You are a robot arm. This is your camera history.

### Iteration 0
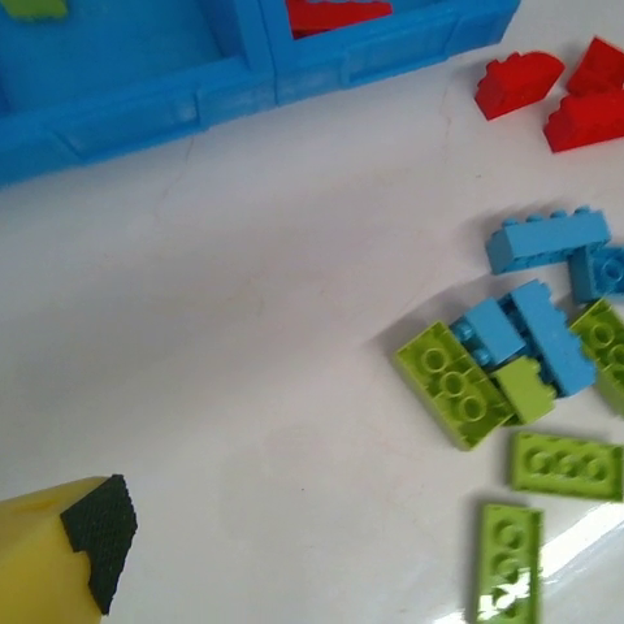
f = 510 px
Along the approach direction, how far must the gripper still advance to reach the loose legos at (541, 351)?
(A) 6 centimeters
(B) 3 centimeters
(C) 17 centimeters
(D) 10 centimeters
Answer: C

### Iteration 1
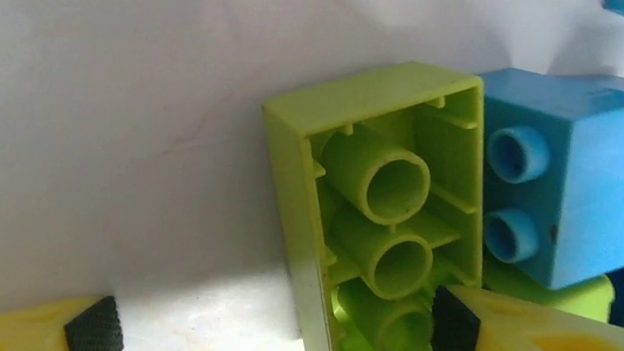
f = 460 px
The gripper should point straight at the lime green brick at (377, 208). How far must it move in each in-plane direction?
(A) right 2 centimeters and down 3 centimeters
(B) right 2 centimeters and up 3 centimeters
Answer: B
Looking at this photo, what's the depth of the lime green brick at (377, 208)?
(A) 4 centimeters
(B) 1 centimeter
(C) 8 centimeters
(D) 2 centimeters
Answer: C

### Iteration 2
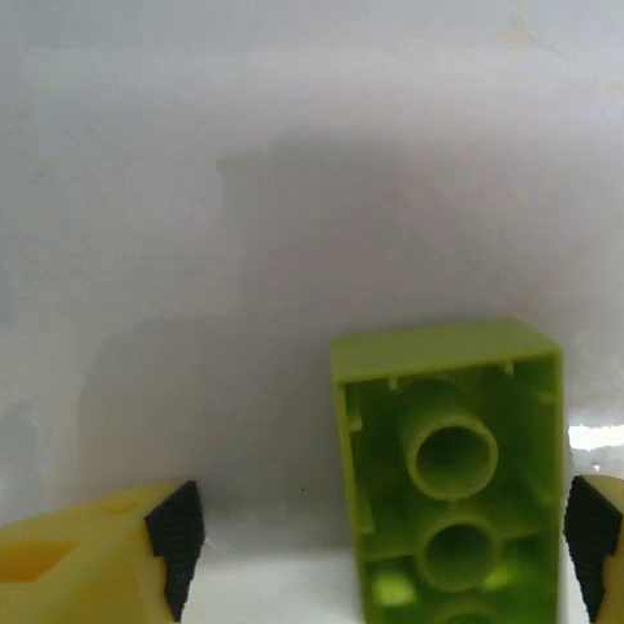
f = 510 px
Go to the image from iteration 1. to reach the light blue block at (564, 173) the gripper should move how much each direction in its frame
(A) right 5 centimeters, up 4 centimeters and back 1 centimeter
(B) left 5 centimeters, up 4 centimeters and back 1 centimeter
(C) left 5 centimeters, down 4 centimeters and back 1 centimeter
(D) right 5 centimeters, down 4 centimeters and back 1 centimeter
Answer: A

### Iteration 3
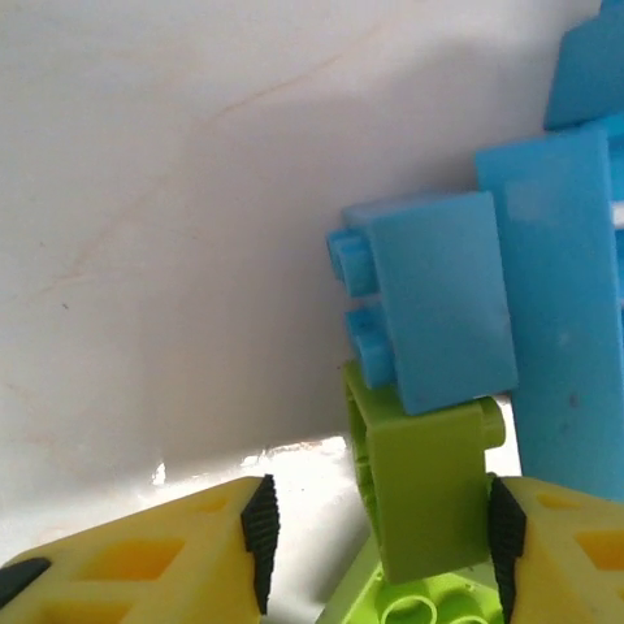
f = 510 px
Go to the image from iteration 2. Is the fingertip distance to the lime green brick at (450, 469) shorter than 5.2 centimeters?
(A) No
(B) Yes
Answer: B
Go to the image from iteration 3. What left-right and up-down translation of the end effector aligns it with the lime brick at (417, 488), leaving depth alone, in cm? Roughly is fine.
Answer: right 1 centimeter and up 1 centimeter
